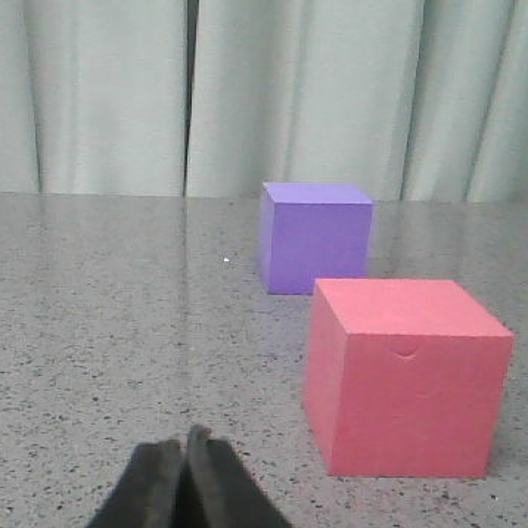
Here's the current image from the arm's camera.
Suppose a depth sensor read the purple cube near (316, 221) as exactly as far away as the pink cube near (407, 354), and the reading for the pink cube near (407, 354) was accurate. Was the reading for the purple cube near (316, 221) too low or too high?
too low
If a horizontal line sweeps up the photo from its bottom edge, which would it touch first, the purple cube near (316, 221) or the pink cube near (407, 354)?
the pink cube
Would it be wrong to say the pink cube near (407, 354) is in the right half of the picture?
no
